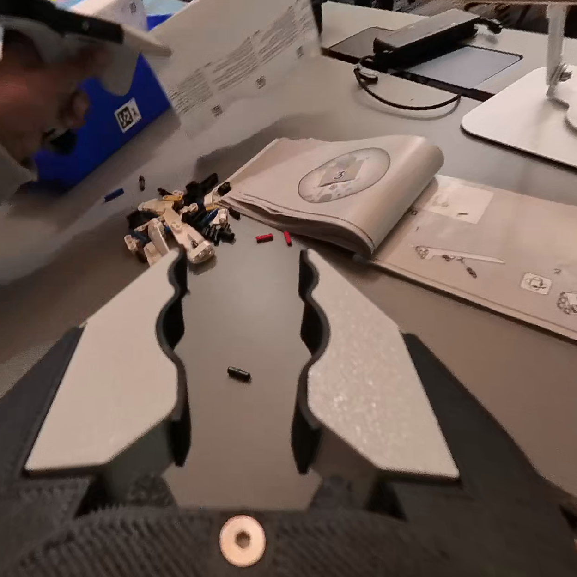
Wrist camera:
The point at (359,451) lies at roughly 7 centimetres from the camera.
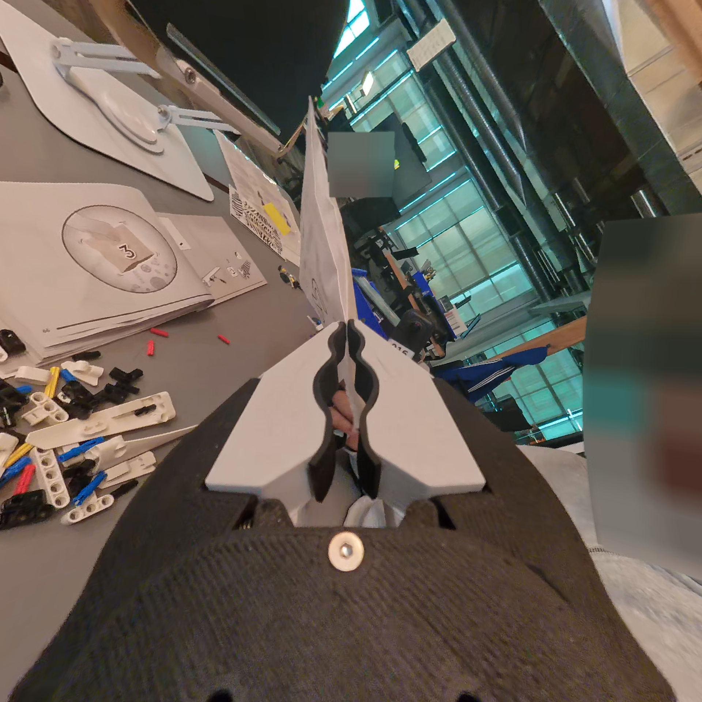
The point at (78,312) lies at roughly 22 centimetres from the camera.
